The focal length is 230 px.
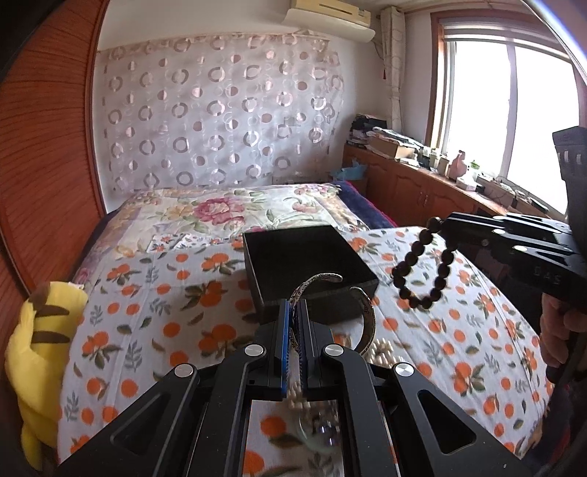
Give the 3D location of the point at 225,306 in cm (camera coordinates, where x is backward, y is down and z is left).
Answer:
(-25.6, 6.8, 8.1)

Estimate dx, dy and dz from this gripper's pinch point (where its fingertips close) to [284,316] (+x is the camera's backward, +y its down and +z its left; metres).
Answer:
(0.027, -0.003, 0.004)

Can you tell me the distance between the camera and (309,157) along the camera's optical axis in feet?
6.860

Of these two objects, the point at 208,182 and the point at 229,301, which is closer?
the point at 229,301

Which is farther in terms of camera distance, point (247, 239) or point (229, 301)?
point (247, 239)

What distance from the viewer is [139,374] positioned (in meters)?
0.163

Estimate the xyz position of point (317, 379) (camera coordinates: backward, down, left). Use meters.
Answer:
(-0.066, 0.043, -0.008)

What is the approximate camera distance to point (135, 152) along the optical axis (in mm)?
1514

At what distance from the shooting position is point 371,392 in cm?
5.4

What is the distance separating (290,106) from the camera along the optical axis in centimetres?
176.8

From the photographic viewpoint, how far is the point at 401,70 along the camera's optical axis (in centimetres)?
145.9

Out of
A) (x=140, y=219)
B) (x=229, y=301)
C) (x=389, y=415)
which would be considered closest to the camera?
(x=389, y=415)

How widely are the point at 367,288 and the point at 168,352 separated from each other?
0.719 feet

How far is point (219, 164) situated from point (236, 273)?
1.871 m

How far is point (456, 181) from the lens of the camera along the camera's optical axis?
3.739ft

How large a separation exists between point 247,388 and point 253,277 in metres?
0.164

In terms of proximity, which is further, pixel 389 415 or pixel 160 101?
pixel 160 101

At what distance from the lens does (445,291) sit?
0.294 m

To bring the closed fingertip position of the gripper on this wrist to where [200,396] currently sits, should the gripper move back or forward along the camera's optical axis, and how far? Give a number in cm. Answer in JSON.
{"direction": "back", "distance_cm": 7.1}

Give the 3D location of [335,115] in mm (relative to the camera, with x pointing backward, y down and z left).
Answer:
(-1918, -1321, -415)

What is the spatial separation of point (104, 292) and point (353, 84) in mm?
2477

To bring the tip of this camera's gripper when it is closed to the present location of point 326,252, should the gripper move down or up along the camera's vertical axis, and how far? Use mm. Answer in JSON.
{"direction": "up", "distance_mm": 31}

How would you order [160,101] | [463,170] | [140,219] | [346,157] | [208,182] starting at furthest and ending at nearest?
[346,157]
[208,182]
[160,101]
[463,170]
[140,219]

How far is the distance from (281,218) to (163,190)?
2.545ft

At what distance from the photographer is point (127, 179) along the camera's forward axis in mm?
1601

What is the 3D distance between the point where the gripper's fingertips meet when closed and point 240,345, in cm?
11.8

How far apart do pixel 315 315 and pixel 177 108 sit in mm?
2041
